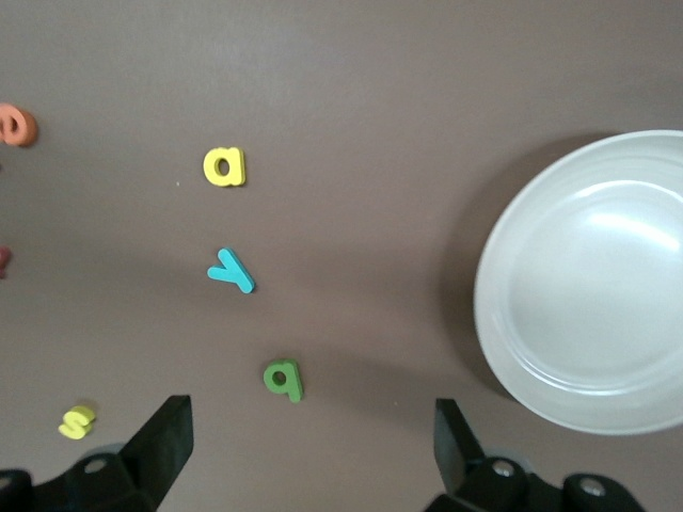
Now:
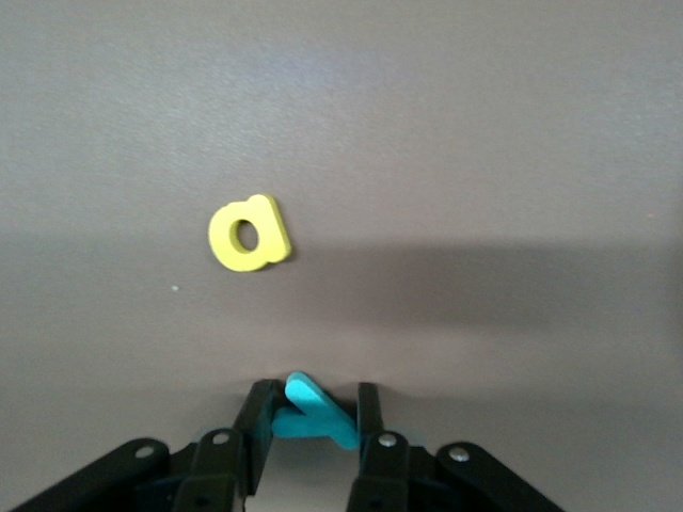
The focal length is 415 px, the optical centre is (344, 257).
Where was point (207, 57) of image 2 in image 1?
[227, 65]
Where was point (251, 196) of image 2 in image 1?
[231, 147]
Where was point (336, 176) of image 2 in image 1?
[278, 149]
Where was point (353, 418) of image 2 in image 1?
[254, 280]
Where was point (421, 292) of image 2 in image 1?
[306, 223]
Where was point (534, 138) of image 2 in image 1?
[382, 160]
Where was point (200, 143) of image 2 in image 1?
[211, 110]
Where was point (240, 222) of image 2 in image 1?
[221, 159]
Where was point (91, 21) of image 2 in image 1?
[169, 26]
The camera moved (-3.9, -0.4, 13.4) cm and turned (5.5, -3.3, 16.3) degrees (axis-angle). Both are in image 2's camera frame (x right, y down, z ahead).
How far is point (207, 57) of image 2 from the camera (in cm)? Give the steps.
In image 1: (227, 65)
Lens distortion: small
Corrected for the turn = (227, 65) rotated by (-5.5, 3.3, -16.3) degrees = (215, 148)
Disparity in y = 148 - 57 = 91 px
Pixels from centre = 148 - 257 = -109 px
Depth = (focal length * move down - pixels from centre * move ahead) / disparity = (415 * (-0.4) - (-109) * 13.4) / 91 = (-166 - (-1460.6)) / 91 = 1294.6 / 91 = 14.2 cm
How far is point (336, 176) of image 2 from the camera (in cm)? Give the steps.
In image 1: (278, 149)
Lens distortion: small
Corrected for the turn = (278, 149) rotated by (-5.5, 3.3, -16.3) degrees = (282, 210)
Disparity in x = 282 - 336 = -54 px
Pixels from centre = 282 - 344 = -62 px
Depth = (focal length * move right - pixels from centre * move ahead) / disparity = (415 * (-3.9) - (-62) * 13.4) / (-54) = (-1618.5 - (-830.8)) / (-54) = -787.7 / (-54) = 14.6 cm
